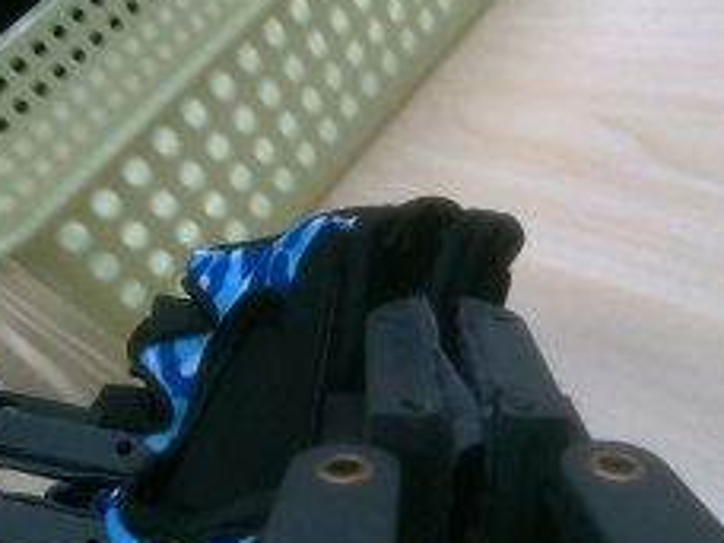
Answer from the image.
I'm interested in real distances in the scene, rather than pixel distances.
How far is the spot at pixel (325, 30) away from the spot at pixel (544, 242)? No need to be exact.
About 12 centimetres.
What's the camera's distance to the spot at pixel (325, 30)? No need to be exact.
About 28 centimetres.
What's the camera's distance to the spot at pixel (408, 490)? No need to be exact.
About 7 centimetres.
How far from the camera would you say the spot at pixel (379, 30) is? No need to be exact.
About 30 centimetres.
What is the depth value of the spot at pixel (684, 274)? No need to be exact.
About 20 centimetres.
